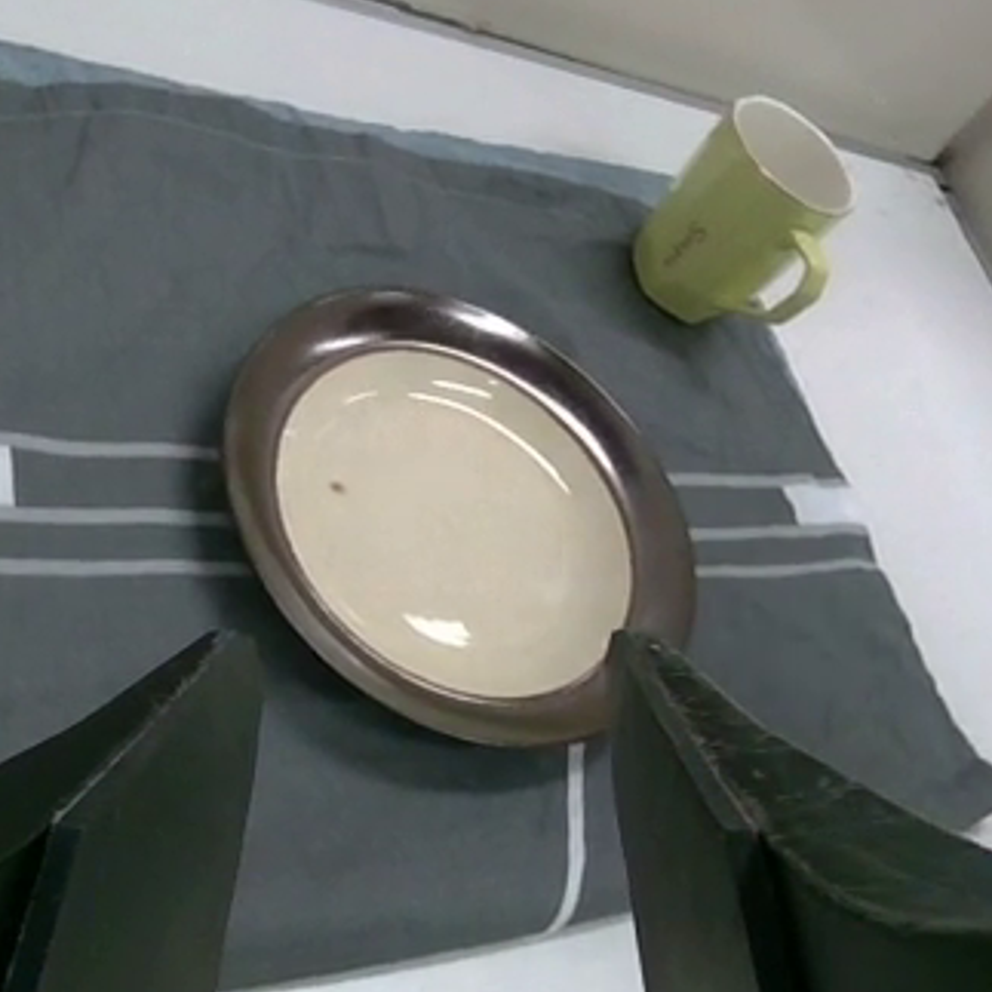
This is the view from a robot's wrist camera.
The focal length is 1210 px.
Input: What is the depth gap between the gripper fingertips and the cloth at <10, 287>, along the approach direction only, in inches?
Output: 11.4 inches
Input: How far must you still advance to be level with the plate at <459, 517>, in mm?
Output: 250 millimeters
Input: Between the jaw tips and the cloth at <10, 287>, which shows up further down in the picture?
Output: the jaw tips
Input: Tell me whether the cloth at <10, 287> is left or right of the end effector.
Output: left
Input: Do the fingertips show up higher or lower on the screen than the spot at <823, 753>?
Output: higher
